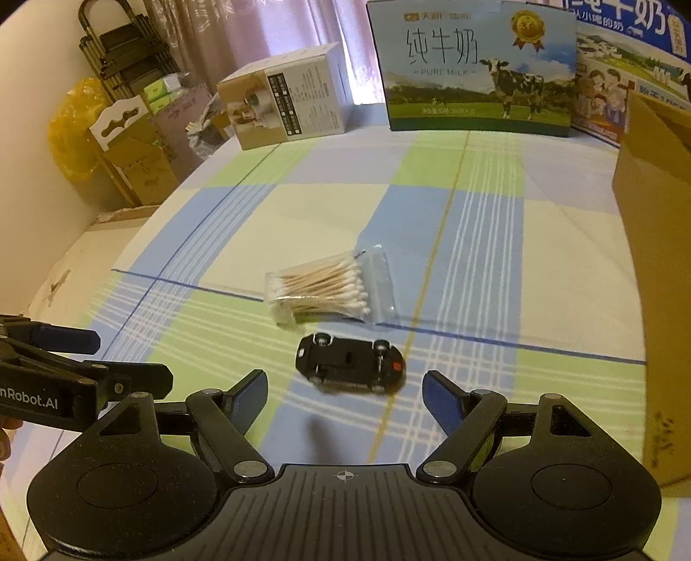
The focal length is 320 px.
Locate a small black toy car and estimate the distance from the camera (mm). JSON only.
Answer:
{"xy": [349, 364], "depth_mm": 199}

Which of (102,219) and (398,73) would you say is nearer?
(398,73)

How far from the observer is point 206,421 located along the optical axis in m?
0.076

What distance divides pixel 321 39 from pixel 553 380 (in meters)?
1.494

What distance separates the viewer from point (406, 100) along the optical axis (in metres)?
0.380

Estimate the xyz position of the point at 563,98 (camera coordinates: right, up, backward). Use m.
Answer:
(0.300, 0.275, -0.302)

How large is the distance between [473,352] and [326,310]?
11.0 centimetres

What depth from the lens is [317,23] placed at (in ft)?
3.274

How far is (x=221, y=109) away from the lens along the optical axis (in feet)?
3.171

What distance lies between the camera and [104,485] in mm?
42

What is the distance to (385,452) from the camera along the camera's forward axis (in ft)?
0.576

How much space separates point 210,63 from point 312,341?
1779mm

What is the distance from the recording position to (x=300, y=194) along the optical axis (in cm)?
36.5

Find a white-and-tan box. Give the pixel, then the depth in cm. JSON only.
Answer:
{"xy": [284, 99], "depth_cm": 41.2}

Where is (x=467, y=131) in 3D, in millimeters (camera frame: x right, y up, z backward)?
(174, 237, -391)

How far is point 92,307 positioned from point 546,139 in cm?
66.5

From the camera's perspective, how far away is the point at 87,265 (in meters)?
1.006

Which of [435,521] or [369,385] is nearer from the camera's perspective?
[435,521]

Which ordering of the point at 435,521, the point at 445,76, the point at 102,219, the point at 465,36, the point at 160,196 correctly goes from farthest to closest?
the point at 102,219 → the point at 160,196 → the point at 445,76 → the point at 465,36 → the point at 435,521
